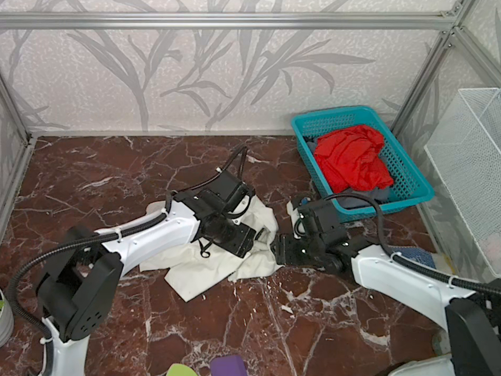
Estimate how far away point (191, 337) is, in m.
0.84
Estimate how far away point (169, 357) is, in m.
0.82
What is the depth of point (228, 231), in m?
0.77
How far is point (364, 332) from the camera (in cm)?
85.3
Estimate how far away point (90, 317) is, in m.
0.51
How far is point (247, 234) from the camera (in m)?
0.80
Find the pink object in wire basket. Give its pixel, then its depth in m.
(493, 245), 0.757 m
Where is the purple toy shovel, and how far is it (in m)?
(230, 373), 0.790 m
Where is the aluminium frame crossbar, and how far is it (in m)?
(417, 21), 0.974 m
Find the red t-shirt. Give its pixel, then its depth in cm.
(348, 159), 103.1 cm
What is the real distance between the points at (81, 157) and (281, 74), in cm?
64.5
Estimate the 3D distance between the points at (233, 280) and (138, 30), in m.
0.68
